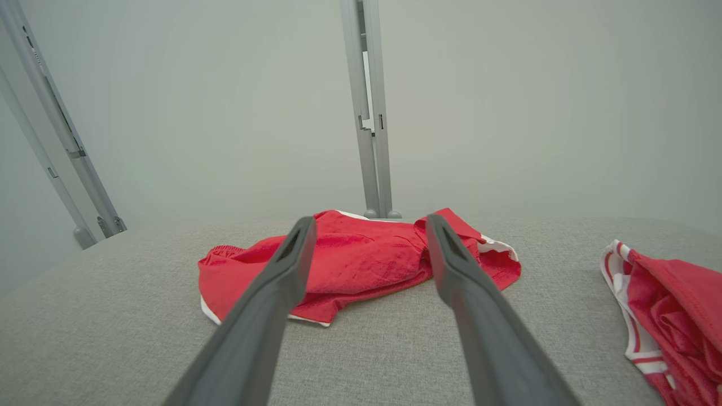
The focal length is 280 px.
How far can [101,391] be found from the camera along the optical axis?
0.235m

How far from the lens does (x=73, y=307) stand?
0.345m

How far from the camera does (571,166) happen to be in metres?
0.634

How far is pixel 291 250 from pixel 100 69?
3.674ft

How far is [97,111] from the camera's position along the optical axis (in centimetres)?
86.6

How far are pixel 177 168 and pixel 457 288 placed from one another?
1.029m

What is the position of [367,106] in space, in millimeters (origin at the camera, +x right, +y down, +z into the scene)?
(17, -235, 687)

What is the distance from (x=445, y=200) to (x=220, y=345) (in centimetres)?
72.3

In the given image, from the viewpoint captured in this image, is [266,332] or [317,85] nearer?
[266,332]

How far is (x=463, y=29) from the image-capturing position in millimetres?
572

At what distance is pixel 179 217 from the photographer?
97.5 centimetres

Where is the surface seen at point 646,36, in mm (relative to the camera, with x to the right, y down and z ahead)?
(557, -321, 507)

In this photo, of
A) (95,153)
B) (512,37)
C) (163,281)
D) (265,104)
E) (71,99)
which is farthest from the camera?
(95,153)

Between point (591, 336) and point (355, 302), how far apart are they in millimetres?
211

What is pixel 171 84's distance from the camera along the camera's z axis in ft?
2.536

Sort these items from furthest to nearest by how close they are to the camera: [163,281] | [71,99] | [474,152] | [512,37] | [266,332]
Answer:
[71,99] > [474,152] > [512,37] > [163,281] > [266,332]

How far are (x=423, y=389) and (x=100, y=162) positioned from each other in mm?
1253

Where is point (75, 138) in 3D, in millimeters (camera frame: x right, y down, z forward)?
(-998, -220, 931)

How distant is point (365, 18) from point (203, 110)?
51.3cm

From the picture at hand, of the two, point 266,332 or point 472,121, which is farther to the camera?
point 472,121

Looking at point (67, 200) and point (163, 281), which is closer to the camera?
point (163, 281)

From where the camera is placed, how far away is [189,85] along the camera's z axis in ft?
2.500

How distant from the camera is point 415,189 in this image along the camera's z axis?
29.17 inches
